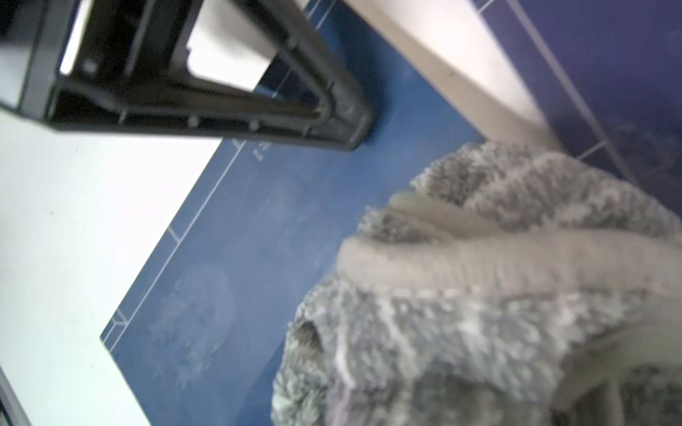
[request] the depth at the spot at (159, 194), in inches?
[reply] I'd estimate 7.8 in.
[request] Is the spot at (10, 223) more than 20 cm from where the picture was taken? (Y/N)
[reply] Y.
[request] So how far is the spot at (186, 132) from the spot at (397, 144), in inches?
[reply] About 2.4 in.
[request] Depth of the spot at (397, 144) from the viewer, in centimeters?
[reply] I'd say 11.9 cm.
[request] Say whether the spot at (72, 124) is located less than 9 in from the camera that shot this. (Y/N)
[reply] Y.
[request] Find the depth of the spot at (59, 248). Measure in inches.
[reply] The camera is 10.2 in from the spot at (59, 248).
